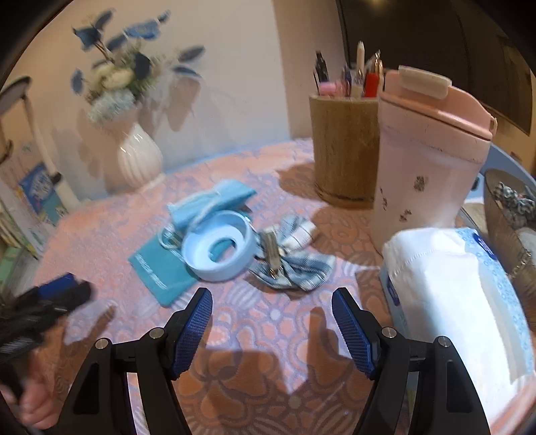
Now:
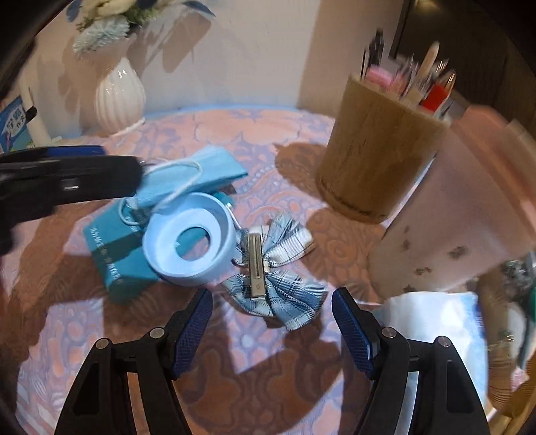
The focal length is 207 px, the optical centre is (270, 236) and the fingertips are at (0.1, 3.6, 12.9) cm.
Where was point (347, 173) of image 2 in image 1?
[332, 172]
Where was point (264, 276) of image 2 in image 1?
[280, 258]
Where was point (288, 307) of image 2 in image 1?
[303, 277]
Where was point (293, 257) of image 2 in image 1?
[303, 243]
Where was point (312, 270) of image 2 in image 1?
[321, 250]
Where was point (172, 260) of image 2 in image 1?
[207, 265]
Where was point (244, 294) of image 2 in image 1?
[266, 274]
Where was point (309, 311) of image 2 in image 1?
[319, 274]
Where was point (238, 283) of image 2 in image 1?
[260, 268]
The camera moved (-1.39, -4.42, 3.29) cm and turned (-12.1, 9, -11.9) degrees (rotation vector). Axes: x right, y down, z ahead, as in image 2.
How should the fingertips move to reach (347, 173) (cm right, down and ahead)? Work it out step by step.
Match in image 1: (332, 172)
Lens distortion: small
Corrected for the turn = (332, 172) rotated by (12.1, -9, 11.9) degrees = (319, 136)
Disparity in y = 136 − 173 = -37 px
Pixels from centre = 136 − 236 = -100 px
Depth = (focal length × move down − pixels from centre × move ahead) ÷ disparity = (207 × (-4.42) − (-100) × 3.29) ÷ (-37) = (-914.94 − (-329)) ÷ (-37) = -585.94 ÷ (-37) = 15.8 cm
Right of the camera ≈ 6.4 cm
Down from the camera ≈ -5.2 cm
From the fingertips = (right, down, depth) − fingertips = (6.4, -5.2, 15.8) − (0.1, 3.6, 12.9) = (6.3, -8.8, 2.9) cm
If I closed now, would that point be between the fingertips? no
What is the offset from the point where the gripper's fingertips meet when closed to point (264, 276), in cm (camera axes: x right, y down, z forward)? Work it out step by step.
Match in image 1: (280, 258)
Lens distortion: small
Corrected for the turn = (280, 258) rotated by (12.1, -9, 11.9) degrees = (247, 213)
Disparity in y = 213 − 276 = -63 px
Pixels from centre = 213 − 236 = -23 px
Depth = (focal length × move down − pixels from centre × move ahead) ÷ disparity = (207 × (-4.42) − (-23) × 3.29) ÷ (-63) = (-914.94 − (-75.67)) ÷ (-63) = -839.27 ÷ (-63) = 13.3 cm
Right of the camera = (x − centre x) × depth ÷ focal length = (264 − 270) × 13.3 ÷ 207 = -0.4 cm
Down from the camera = (y − centre y) × depth ÷ focal length = (276 − 236) × 13.3 ÷ 207 = 2.6 cm
From the fingertips = (right, down, depth) − fingertips = (-0.4, 2.6, 13.3) − (0.1, 3.6, 12.9) = (-0.5, -1.0, 0.4) cm
If I closed now, would that point be between the fingertips? maybe
